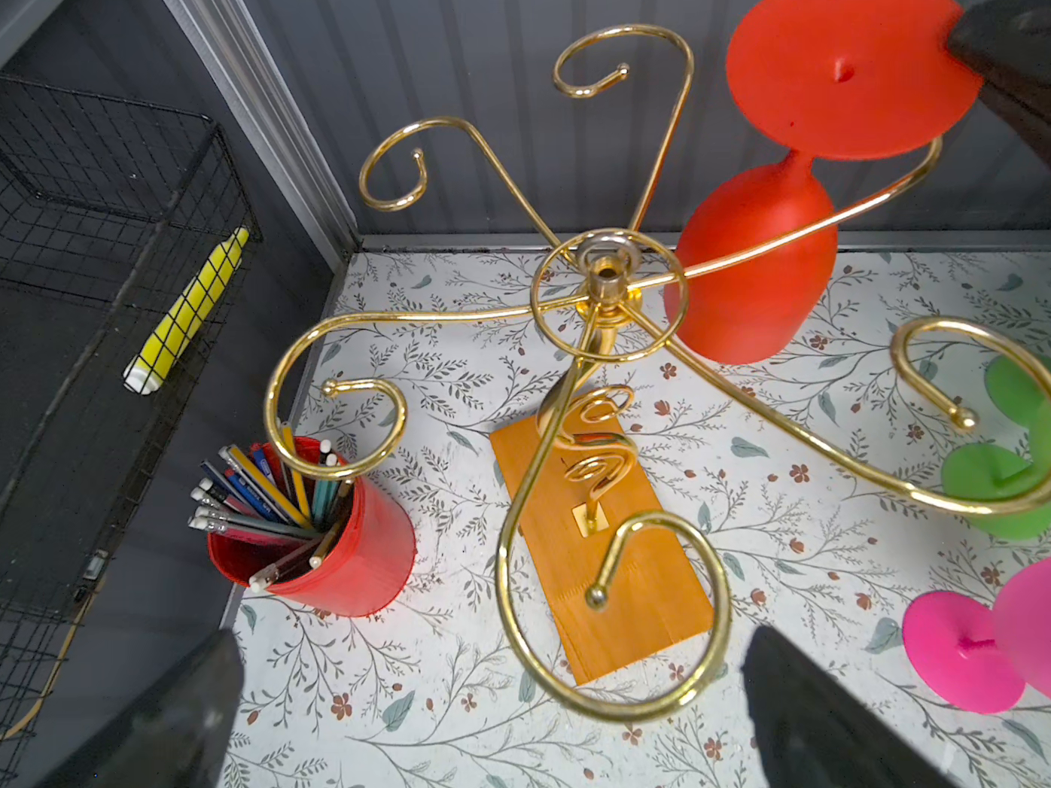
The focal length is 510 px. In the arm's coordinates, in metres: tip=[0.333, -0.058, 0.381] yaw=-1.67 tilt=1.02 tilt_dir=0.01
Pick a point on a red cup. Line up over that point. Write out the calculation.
Red cup: pixel (362, 576)
Where the gripper would land: (565, 689)
Offset right in the image: about -0.144 m
Offset up in the image: about 0.069 m
Image right, in the arm's axes = (cos(yaw), sin(yaw)) = (cos(-1.67), sin(-1.67)) = (-0.099, -0.995)
Image up, in the arm's axes = (-sin(yaw), cos(yaw)) = (0.995, -0.099)
Move = offset right * image right + offset up * image up = -0.144 * (-0.099, -0.995) + 0.069 * (0.995, -0.099) = (0.083, 0.136) m
New position = tip + move = (0.333, -0.058) + (0.083, 0.136) = (0.416, 0.078) m
Length of the move = sqrt(0.083^2 + 0.136^2) = 0.159 m
Lined up before the move (within 0.02 m)? 0.159 >= 0.02, so no
